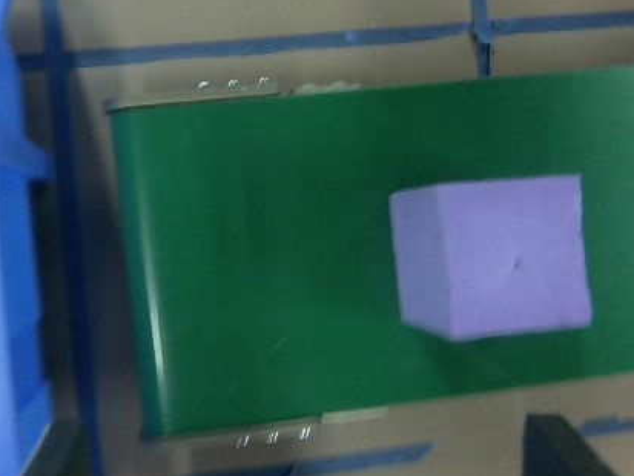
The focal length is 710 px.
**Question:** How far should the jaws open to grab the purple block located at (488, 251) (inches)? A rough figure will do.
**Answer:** 3 in, roughly.

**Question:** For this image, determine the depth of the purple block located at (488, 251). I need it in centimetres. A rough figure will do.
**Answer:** I'd say 29 cm.

